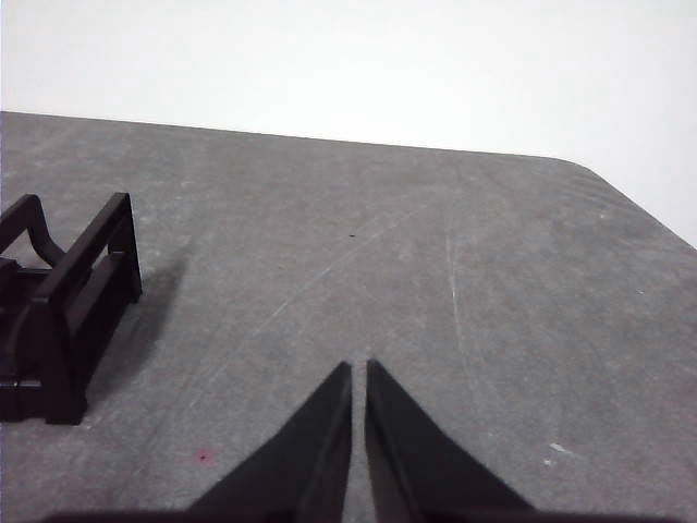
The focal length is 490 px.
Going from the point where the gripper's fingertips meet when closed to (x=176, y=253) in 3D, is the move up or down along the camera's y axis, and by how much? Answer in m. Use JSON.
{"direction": "up", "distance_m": 0.035}

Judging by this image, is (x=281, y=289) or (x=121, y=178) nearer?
(x=281, y=289)

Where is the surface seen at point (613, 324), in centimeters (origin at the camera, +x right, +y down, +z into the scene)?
(20.0, 5.0, 38.6)

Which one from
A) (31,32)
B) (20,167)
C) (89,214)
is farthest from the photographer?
(31,32)

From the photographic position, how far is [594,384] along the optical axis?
32.4 cm

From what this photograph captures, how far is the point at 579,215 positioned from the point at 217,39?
49.8cm

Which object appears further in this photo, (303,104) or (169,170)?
(303,104)

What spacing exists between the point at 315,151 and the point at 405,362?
1.353 ft

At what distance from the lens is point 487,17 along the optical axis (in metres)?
0.633

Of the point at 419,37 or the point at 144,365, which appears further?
the point at 419,37

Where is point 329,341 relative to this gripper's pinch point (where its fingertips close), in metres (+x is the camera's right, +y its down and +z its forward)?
(-0.020, 0.025, 0.208)

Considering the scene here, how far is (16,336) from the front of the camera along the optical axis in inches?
10.32

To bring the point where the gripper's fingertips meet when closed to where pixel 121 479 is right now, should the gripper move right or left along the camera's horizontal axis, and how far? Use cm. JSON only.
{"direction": "left", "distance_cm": 11.1}

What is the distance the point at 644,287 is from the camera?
442 millimetres

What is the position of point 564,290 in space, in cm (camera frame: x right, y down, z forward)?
(17.8, 2.6, 42.3)

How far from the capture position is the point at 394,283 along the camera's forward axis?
402 millimetres

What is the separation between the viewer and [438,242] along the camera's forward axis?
18.59 inches

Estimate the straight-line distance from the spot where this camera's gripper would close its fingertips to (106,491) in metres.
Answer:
0.172

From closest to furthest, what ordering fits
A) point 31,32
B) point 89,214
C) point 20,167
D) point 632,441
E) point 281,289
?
1. point 632,441
2. point 281,289
3. point 89,214
4. point 20,167
5. point 31,32

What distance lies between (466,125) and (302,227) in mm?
349

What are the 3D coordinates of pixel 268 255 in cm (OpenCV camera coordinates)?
(-7.5, -0.4, 41.7)

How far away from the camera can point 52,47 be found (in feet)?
2.060

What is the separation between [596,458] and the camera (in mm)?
272

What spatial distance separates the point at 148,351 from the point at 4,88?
0.561 meters

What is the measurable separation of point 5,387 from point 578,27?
706 mm

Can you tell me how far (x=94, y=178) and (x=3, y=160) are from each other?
106 mm

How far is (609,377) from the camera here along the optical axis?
1.085ft
